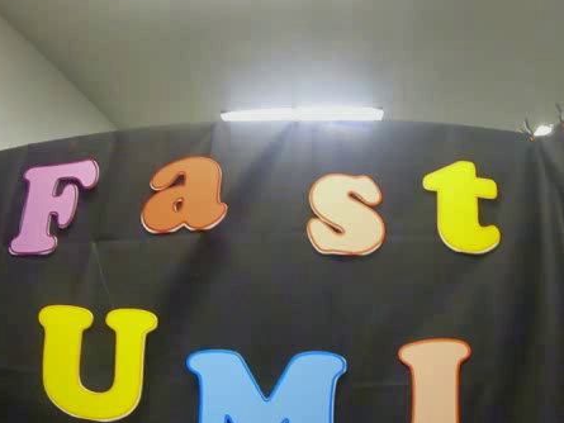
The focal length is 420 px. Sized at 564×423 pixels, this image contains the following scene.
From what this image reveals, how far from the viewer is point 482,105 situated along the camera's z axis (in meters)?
2.659

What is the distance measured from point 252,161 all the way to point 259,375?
0.603m

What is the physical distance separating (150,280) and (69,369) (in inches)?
12.02

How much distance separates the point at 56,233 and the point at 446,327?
993mm

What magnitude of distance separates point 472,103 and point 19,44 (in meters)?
3.084

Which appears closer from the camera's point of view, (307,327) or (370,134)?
(307,327)

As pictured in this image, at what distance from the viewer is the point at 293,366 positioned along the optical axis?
75.6 centimetres

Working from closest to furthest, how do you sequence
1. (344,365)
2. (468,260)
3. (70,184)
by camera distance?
1. (344,365)
2. (468,260)
3. (70,184)

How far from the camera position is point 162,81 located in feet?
8.955

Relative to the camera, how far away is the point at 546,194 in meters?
0.927

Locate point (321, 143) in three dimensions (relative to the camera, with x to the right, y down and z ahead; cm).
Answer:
(10.5, -21.3, 109.2)

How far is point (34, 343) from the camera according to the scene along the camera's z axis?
31.37 inches

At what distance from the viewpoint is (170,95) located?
2.896 m

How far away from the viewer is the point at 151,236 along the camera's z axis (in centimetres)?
94.3

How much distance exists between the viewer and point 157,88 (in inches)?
110.07

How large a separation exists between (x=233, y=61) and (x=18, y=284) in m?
2.169

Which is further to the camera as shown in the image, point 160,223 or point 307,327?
point 160,223

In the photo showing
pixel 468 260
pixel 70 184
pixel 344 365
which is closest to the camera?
pixel 344 365

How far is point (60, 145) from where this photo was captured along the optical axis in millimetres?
1131

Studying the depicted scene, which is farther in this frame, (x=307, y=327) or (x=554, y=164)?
(x=554, y=164)

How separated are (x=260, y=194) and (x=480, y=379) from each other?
702mm

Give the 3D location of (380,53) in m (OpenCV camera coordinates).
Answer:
(0.607, -1.166, 2.357)

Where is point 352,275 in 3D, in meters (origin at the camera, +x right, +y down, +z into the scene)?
(0.156, 0.156, 0.869)
